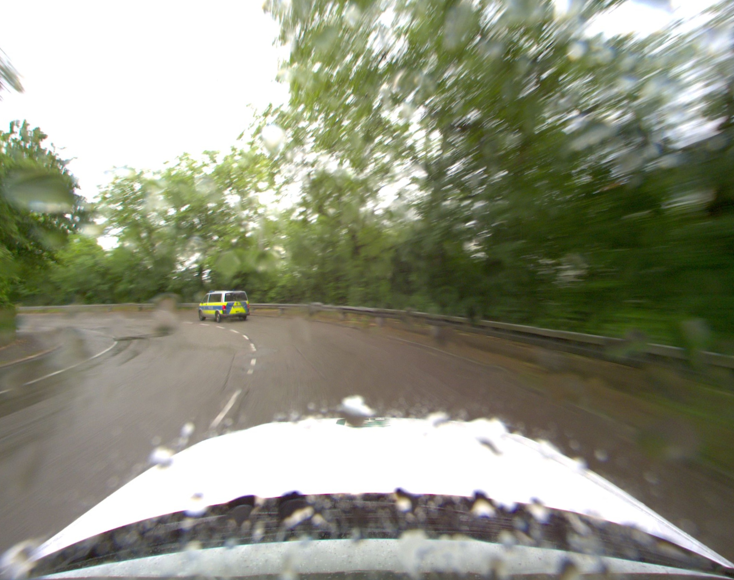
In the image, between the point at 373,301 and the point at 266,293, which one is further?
the point at 266,293

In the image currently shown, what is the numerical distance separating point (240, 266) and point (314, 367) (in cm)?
2389

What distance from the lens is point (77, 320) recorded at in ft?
89.9

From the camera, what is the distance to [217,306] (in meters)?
20.4

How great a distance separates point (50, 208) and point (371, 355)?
66.0 ft

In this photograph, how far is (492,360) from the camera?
20.6ft

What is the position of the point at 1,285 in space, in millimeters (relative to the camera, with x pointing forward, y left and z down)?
(13324, 15348, -166)

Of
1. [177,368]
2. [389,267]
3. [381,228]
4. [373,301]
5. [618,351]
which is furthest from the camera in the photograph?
[381,228]

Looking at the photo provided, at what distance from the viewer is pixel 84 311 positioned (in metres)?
34.6

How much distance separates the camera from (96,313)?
108ft

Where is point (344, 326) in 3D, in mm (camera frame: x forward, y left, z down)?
(14395, 1028, 1605)

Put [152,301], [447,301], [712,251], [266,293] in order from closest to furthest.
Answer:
1. [712,251]
2. [447,301]
3. [266,293]
4. [152,301]

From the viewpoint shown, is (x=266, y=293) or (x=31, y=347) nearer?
(x=31, y=347)

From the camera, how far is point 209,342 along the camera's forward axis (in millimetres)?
11691

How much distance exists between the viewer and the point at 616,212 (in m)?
6.83

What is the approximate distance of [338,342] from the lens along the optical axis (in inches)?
398

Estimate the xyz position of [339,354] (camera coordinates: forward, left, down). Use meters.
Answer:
(8.31, 0.71, 1.62)

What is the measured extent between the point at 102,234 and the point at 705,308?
132 ft

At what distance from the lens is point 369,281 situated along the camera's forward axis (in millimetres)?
18531

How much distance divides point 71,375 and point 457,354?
341 inches

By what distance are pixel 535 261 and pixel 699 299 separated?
11.6 feet

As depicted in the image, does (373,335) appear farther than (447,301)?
No

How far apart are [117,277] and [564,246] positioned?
44.4 m
